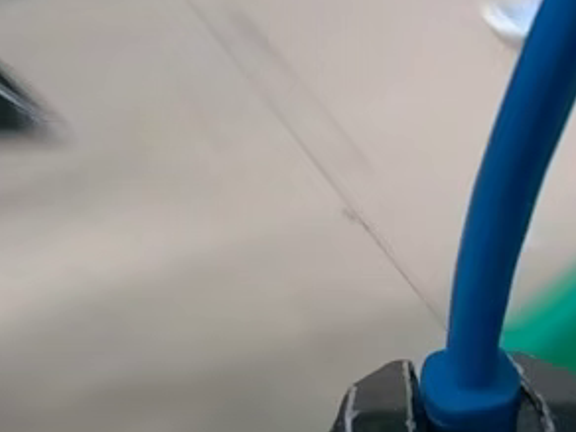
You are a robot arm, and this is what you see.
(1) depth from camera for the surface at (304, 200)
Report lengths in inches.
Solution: 13.5
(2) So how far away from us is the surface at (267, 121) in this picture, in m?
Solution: 0.402
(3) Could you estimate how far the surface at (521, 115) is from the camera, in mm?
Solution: 70
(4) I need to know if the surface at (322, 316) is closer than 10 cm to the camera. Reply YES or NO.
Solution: NO
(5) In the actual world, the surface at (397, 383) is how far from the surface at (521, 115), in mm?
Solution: 32
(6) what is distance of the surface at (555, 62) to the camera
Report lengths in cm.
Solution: 6.8
